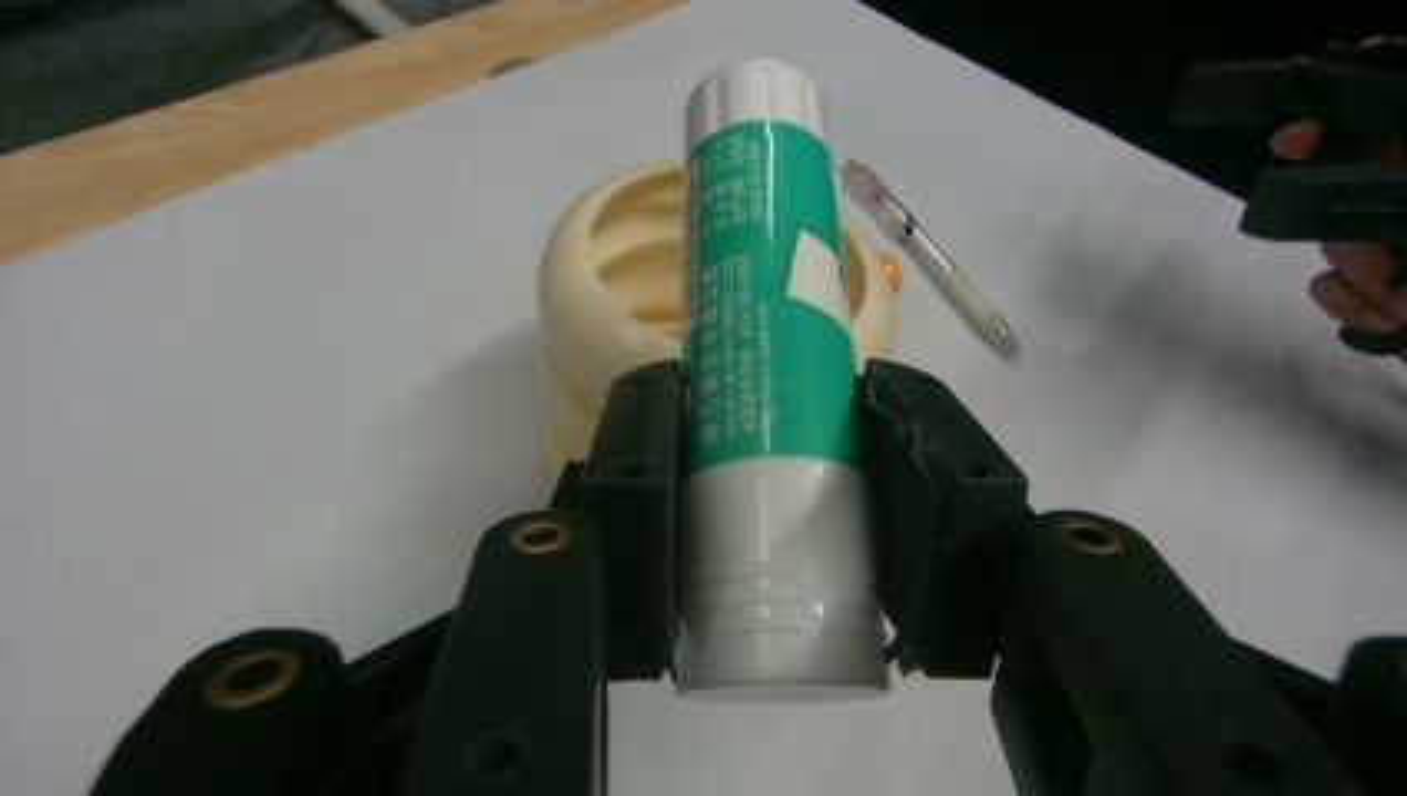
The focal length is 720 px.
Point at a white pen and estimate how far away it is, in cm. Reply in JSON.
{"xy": [867, 190], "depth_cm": 38.7}
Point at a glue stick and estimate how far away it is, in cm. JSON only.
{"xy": [778, 608], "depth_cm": 7.9}
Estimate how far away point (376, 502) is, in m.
0.243
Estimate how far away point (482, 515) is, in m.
0.247
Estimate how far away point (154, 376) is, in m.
0.258
